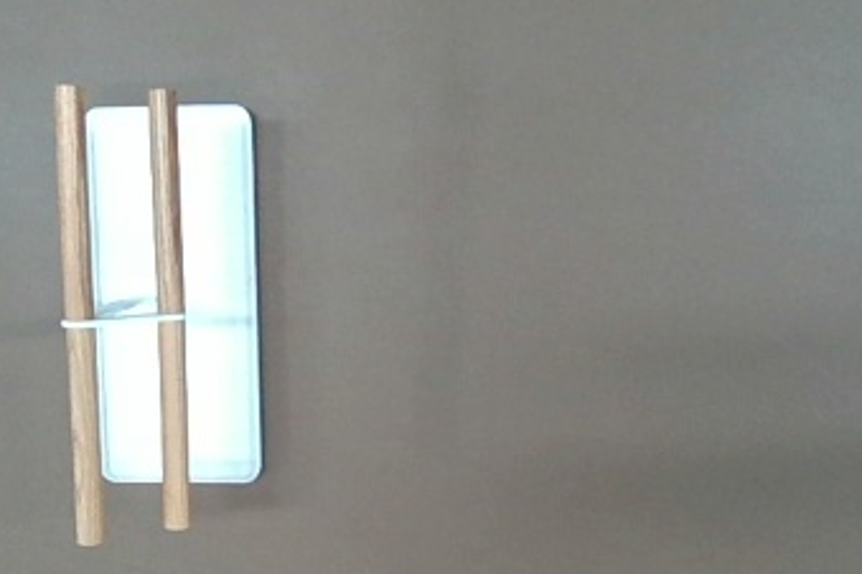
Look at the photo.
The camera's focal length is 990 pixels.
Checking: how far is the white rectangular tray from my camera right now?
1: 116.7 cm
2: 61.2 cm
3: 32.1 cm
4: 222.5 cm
2
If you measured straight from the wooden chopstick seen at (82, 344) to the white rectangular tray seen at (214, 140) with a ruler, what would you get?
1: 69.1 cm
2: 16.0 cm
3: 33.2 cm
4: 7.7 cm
2
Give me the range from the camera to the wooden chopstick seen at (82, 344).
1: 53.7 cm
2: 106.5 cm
1
